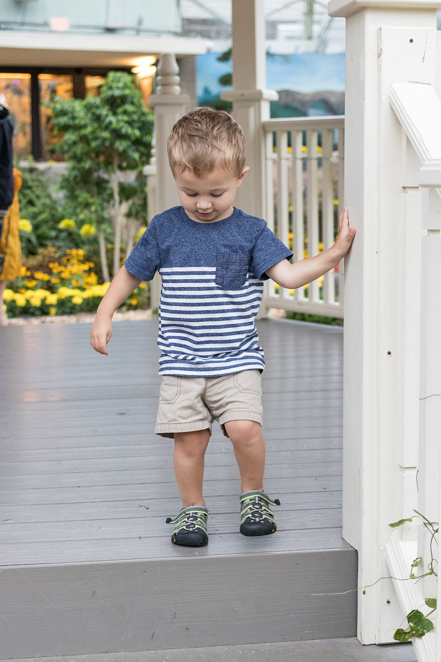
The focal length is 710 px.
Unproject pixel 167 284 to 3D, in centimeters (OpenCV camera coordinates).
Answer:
(-12, -11, 167)

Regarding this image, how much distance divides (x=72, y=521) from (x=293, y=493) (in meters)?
0.59

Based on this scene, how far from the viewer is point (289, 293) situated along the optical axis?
454cm

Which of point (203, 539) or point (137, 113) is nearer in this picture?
point (203, 539)

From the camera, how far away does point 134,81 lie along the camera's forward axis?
11023mm

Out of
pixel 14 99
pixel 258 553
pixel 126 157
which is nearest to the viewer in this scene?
pixel 258 553

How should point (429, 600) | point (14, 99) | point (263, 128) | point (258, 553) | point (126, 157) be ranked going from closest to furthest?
1. point (429, 600)
2. point (258, 553)
3. point (263, 128)
4. point (126, 157)
5. point (14, 99)

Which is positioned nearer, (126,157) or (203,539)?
(203,539)

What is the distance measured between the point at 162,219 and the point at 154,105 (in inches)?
127

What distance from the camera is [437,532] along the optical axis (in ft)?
4.33

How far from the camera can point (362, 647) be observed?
5.19 feet

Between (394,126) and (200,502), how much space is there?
976mm

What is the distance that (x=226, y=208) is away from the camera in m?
1.64

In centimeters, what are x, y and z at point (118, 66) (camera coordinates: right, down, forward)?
(-159, -411, 1099)

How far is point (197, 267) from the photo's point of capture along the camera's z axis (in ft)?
5.39

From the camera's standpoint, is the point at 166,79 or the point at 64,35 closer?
the point at 166,79

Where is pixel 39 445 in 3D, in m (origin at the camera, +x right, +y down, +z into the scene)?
(-0.60, 0.38, 2.35)

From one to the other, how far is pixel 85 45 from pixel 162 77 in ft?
18.5

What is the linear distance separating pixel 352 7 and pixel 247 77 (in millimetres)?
3142

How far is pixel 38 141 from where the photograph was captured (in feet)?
34.1

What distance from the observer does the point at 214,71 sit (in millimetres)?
10727

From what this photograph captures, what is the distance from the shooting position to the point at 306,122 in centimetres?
423

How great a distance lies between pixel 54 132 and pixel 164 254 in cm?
807
